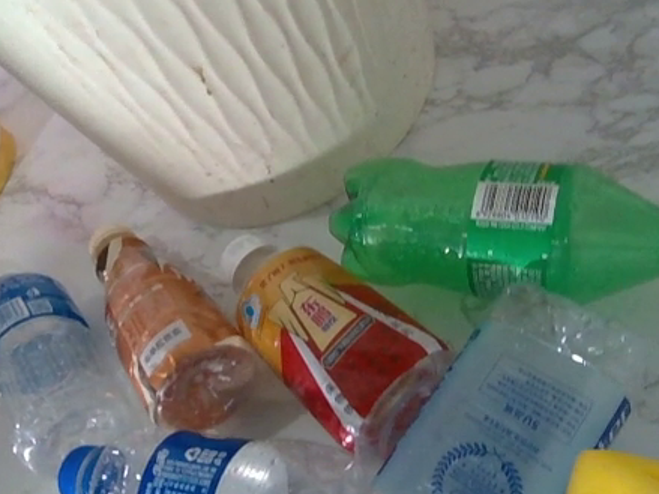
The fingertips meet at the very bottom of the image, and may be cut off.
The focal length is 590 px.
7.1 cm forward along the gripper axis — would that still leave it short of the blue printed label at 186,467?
Yep
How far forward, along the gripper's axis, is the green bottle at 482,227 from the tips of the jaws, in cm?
About 15.1 cm.
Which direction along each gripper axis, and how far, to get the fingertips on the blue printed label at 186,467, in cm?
It's 3.8 cm left, 11.1 cm down and 11.4 cm forward in the gripper's frame.
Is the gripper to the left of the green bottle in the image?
Yep
